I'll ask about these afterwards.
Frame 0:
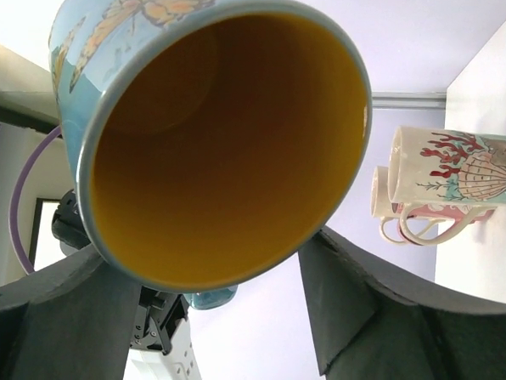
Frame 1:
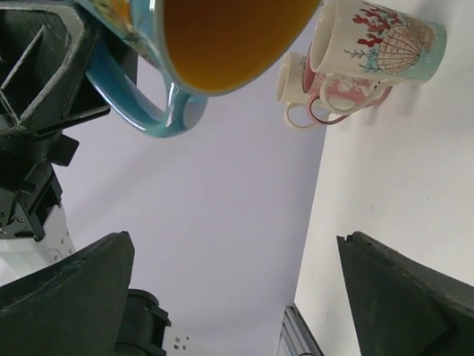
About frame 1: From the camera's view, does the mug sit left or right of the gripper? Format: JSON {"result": "right"}
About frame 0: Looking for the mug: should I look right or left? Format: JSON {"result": "right"}
